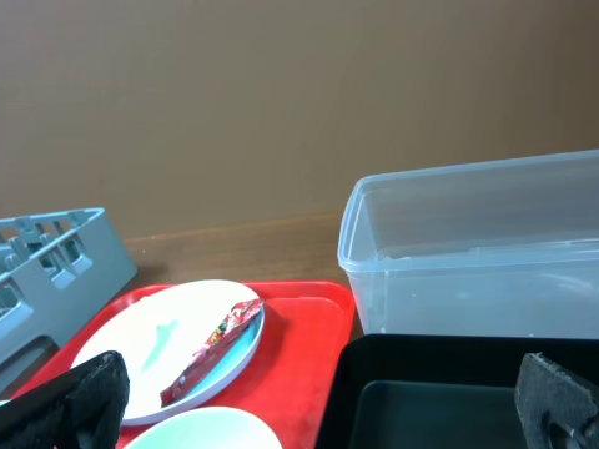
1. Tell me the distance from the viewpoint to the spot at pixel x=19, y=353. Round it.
42 cm
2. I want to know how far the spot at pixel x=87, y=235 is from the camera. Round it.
52 cm
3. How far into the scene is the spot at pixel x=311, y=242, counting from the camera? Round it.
55 cm
